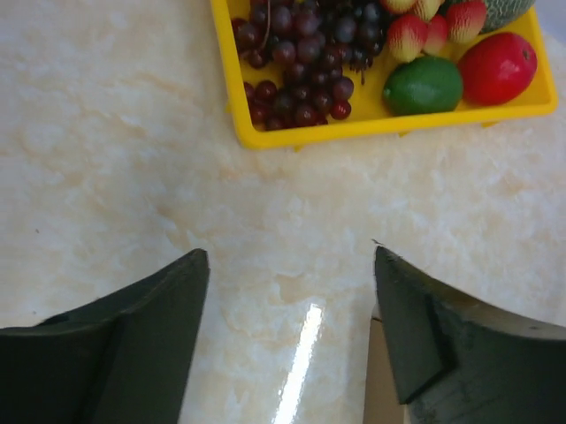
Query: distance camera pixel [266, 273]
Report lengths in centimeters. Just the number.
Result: 32.3
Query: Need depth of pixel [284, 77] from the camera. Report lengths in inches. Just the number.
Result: 12.6
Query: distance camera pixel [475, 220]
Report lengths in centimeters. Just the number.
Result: 41.0
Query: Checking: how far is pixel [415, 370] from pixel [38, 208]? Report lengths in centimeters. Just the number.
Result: 29.6
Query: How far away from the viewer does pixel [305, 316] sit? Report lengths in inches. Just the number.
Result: 13.0
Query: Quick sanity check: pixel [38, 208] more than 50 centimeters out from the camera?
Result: Nope.
